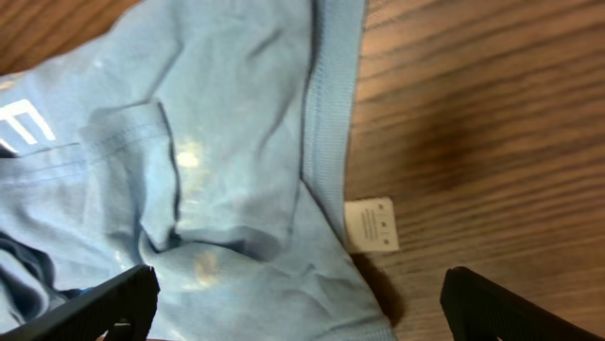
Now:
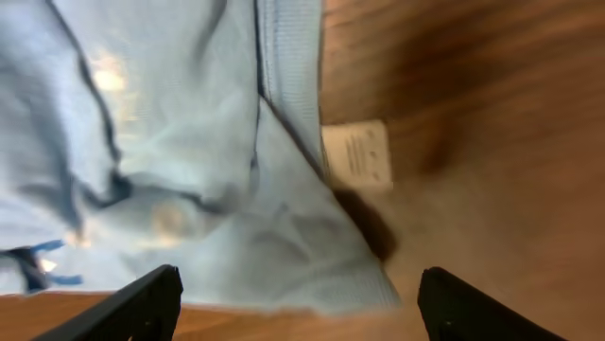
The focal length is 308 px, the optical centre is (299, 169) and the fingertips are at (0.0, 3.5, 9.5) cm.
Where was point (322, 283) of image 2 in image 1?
[340, 339]
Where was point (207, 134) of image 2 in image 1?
[256, 203]
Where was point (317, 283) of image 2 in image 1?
[335, 340]
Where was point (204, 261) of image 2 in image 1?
[237, 311]
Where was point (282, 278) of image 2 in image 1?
[305, 333]
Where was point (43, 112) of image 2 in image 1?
[136, 178]
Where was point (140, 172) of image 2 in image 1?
[195, 230]
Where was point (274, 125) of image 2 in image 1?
[309, 201]
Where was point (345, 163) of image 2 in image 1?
[361, 231]
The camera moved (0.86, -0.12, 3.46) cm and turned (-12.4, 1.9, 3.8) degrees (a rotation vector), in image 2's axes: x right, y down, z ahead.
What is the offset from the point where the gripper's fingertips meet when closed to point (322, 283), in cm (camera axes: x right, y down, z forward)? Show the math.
Match in image 1: (340, 339)
Lens distortion: small
Corrected for the turn = (340, 339) rotated by (12.4, -1.9, -3.8) degrees = (335, 257)
Parallax in y = 257 - 283 = -26 px
Pixels from centre = 257 - 169 = 88 px
Depth = (focal length * move down - pixels from centre * move ahead) / parallax = (308 * (-0.12) - 88 * 3.46) / (-26) = (-36.96 - 304.48) / (-26) = -341.44 / (-26) = 13.1 cm
Right of the camera = (x - centre x) * depth / focal length = (322 - 299) * 13.1 / 308 = 1.0 cm
Down from the camera = (y - centre y) * depth / focal length = (283 - 169) * 13.1 / 308 = 4.8 cm
From the fingertips = (right, down, depth) - fingertips = (1.0, 4.8, 13.1) - (0.0, 3.5, 9.5) = (1.0, 1.3, 3.6) cm
Would closing now pinch that exact spot? no
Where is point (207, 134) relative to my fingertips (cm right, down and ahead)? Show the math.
Match in image 1: (256, 203)
Lens distortion: small
Corrected for the turn = (256, 203) rotated by (12.4, -1.9, -3.8) degrees = (246, 139)
Parallax in x = 246 - 207 = 39 px
Pixels from centre = 246 - 299 = -53 px
Depth = (focal length * move right - pixels from centre * move ahead) / parallax = (308 * 0.86 - (-53) * 3.46) / 39 = (264.88 - (-183.38)) / 39 = 448.26 / 39 = 11.5 cm
Right of the camera = (x - centre x) * depth / focal length = (207 - 299) * 11.5 / 308 = -3.4 cm
Down from the camera = (y - centre y) * depth / focal length = (134 - 169) * 11.5 / 308 = -1.3 cm
From the fingertips = (right, down, depth) - fingertips = (-3.4, -1.3, 11.5) - (0.0, 3.5, 9.5) = (-3.4, -4.8, 2.0) cm
Would closing now pinch that exact spot? no
